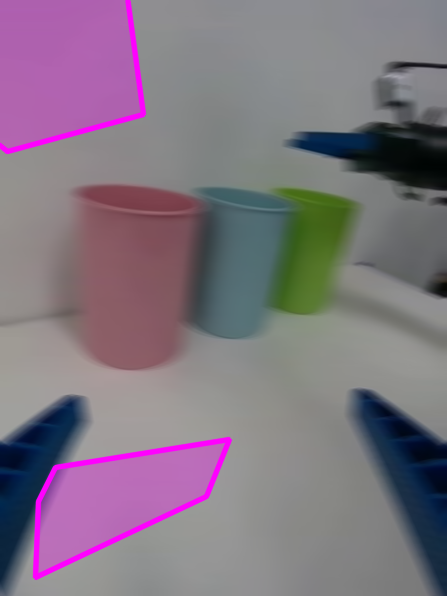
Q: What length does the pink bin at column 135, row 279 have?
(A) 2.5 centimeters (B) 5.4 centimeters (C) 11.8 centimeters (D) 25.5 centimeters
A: (D) 25.5 centimeters
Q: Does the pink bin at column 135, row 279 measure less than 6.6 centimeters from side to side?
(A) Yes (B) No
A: (B) No
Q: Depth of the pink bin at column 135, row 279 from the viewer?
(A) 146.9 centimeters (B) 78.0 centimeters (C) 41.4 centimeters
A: (C) 41.4 centimeters
